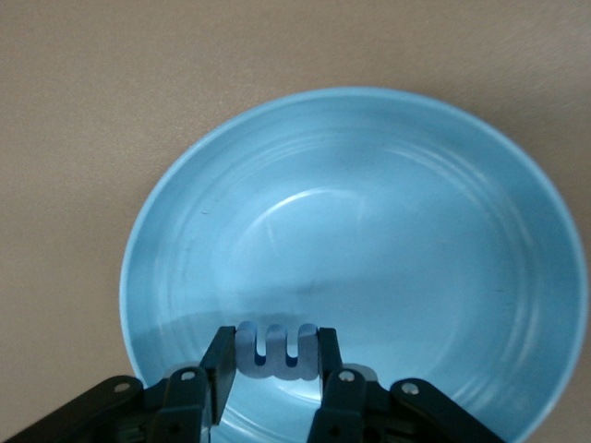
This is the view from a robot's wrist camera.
(1) How far is the spot at pixel 207,67 from me, looking through this camera?
Solution: 15.7 cm
(2) Checking: how far is the spot at pixel 56,236 from my camera right now?
Solution: 18.0 cm
(3) How far away from the viewer does the spot at pixel 99,271 sit?
Solution: 18.4 cm
(4) Say the depth of the spot at pixel 304,367.
Solution: 14.9 cm
(5) From where this photo was taken, how far away is the spot at pixel 67,92?
Solution: 16.3 cm
(6) how far is the spot at pixel 118,410 from the spot at pixel 67,92 in real life
Solution: 14.0 cm
(7) What's the camera depth reading for the spot at pixel 118,410?
Solution: 10.1 cm
(8) Where along the depth axis is the spot at pixel 532,123, counting from the camera?
Solution: 15.6 cm
